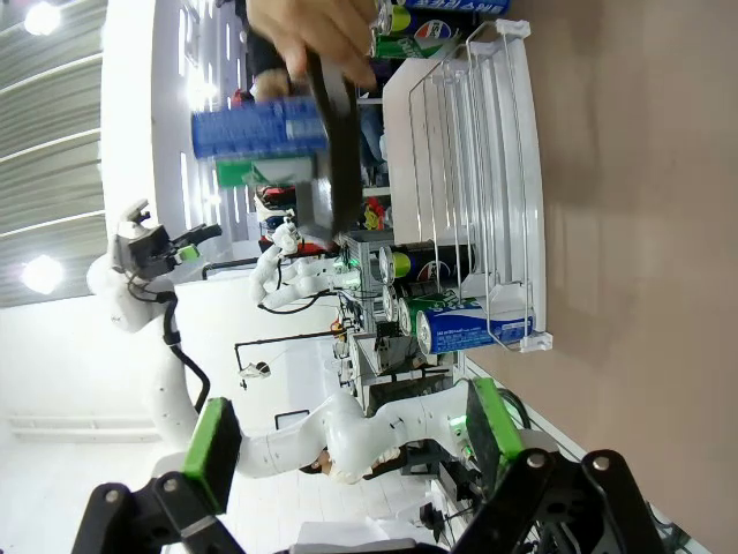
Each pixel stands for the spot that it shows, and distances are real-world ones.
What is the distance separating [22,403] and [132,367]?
2.009 m

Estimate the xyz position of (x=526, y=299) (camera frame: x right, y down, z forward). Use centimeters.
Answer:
(17.9, 1.1, 46.1)

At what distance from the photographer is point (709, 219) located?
0.728ft

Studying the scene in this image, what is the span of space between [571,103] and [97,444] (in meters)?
5.750

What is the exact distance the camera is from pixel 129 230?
0.667m

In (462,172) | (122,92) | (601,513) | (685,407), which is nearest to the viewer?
(601,513)

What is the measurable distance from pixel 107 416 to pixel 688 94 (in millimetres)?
5742

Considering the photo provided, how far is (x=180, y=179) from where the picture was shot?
5009 mm

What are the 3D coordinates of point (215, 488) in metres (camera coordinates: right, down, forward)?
(-0.048, 0.061, 0.113)

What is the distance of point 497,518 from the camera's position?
0.268 ft

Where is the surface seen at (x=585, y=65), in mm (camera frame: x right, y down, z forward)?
(201, -211, 316)

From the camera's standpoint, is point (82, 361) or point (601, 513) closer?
point (601, 513)

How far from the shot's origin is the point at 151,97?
157.51 inches

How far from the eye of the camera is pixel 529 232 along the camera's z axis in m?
0.460

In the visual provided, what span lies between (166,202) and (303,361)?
2.555 meters

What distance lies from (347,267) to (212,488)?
9.579ft

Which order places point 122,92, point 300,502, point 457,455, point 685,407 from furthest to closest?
1. point 122,92
2. point 300,502
3. point 457,455
4. point 685,407

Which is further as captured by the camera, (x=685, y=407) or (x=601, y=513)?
(x=685, y=407)

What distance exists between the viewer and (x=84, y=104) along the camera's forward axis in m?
3.921

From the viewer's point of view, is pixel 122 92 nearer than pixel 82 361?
Yes

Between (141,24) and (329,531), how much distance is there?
545.5 cm

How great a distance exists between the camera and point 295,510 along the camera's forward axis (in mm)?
3287

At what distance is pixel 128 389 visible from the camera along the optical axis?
172.84 inches
